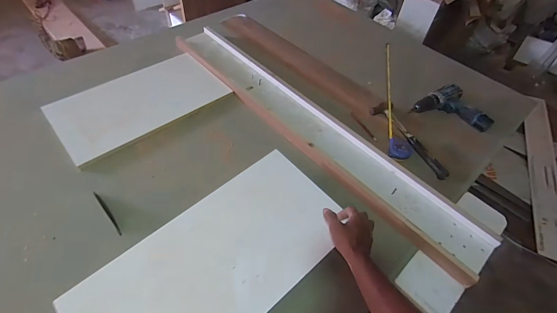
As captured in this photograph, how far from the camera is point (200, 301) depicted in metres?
0.592

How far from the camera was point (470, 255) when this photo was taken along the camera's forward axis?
68.6 cm

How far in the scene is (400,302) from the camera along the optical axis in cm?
45.0

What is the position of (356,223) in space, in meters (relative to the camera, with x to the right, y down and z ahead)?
(0.153, 0.132, 0.578)

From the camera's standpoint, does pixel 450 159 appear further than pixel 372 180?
Yes

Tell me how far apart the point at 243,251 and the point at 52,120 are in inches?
28.55

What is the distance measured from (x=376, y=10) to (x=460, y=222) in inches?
81.56

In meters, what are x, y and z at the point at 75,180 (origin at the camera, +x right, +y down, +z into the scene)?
(-0.526, 0.062, 0.763)

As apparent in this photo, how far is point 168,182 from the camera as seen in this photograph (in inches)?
31.25

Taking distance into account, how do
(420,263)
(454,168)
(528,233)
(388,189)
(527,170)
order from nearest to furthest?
1. (420,263)
2. (388,189)
3. (454,168)
4. (528,233)
5. (527,170)

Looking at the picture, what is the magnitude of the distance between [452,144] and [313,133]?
0.445m

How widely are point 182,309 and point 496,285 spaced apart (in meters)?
1.614

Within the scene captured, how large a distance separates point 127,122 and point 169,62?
0.875ft

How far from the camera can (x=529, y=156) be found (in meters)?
1.738

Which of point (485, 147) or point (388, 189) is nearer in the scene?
point (388, 189)

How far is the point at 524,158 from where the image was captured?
178.0 cm

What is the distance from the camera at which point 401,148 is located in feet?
2.875

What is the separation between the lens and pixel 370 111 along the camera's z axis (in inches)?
39.30

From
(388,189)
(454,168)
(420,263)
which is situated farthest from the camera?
(454,168)

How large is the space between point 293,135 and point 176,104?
531mm

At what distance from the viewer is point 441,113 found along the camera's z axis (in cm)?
99.8

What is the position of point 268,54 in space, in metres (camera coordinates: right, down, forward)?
(-0.042, -0.429, 1.240)

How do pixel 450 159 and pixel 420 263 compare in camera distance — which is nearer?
pixel 420 263
